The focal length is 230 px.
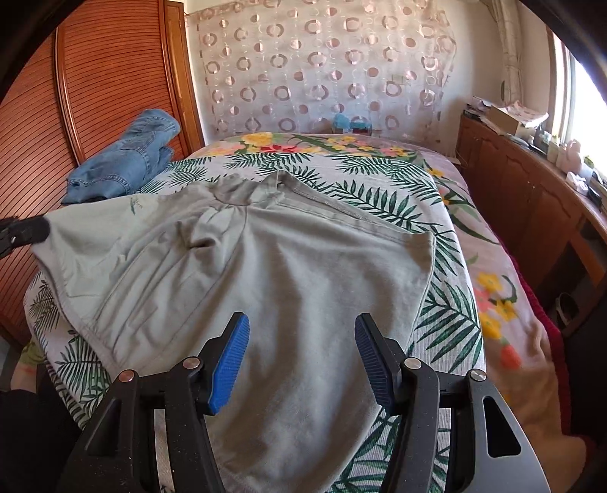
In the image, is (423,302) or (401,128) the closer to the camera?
(423,302)

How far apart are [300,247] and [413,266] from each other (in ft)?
0.330

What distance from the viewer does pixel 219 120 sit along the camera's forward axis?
1986 mm

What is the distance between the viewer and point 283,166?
1.222 ft

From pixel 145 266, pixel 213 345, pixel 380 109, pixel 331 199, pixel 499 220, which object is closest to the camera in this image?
pixel 213 345

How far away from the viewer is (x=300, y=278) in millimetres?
199

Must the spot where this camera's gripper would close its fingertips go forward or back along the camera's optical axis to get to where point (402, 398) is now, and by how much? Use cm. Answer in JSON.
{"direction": "back", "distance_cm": 6.4}

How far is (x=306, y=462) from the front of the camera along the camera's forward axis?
4.04 inches

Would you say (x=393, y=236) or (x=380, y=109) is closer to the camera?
(x=393, y=236)

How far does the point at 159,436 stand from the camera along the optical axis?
0.106 m

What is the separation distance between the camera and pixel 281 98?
1.767 metres

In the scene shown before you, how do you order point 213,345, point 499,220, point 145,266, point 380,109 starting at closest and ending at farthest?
point 213,345
point 145,266
point 499,220
point 380,109

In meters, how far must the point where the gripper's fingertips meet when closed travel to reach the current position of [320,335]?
0.036

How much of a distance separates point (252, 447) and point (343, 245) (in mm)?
176

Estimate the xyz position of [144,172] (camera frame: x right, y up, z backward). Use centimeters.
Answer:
(-28.3, 16.3, -36.5)

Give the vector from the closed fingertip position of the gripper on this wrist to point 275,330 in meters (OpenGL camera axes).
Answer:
(-0.018, -0.010, -0.037)

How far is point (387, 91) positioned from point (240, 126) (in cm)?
132.9

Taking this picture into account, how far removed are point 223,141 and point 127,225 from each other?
123.4cm

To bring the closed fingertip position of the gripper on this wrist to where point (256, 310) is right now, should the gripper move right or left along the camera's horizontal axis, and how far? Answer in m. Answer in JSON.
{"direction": "left", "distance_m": 0.033}

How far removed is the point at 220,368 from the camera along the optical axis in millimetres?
78

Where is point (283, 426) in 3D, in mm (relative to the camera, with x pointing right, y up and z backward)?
(-10, -93, -120)

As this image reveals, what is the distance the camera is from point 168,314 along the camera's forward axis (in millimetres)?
181

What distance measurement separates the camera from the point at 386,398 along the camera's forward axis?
0.227ft

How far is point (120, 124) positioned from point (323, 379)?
116.3cm

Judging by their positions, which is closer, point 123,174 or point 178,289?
point 178,289

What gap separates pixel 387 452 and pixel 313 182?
30.8 cm

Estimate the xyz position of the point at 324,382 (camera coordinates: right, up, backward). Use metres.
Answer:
(0.015, -0.072, -0.138)
